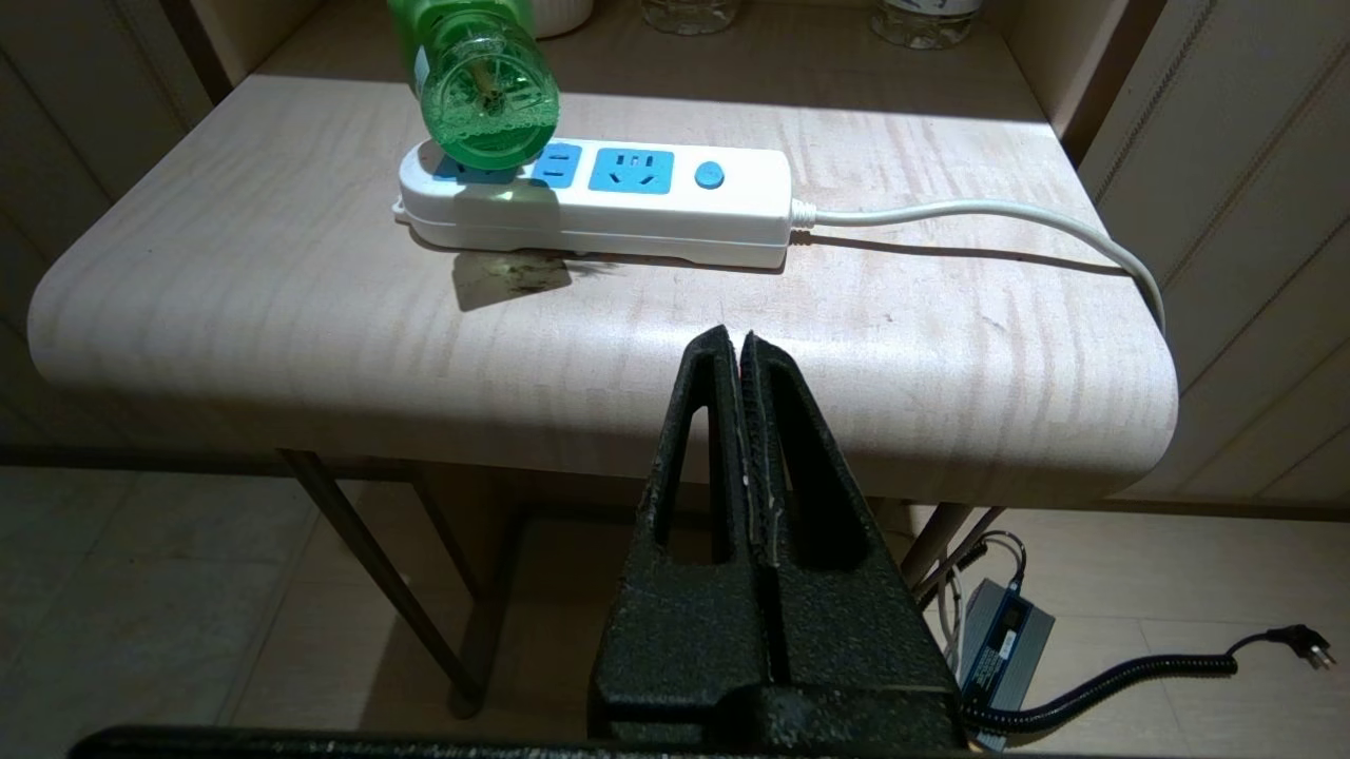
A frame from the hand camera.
### The black plug gets reached by a sideways scan starting at the image centre if the scan goes which way, right or left?
right

### Splitting the image with a vertical line between the black plug and the power strip, is the power strip in the right or left part?
left

### Towing the power strip and the black plug away from the lens together, is the power strip the trailing one?
yes

### Moving the black plug and the power strip only sideways so that one eclipses the other as seen from the camera, which does the eclipsing, the power strip or the black plug?
the power strip

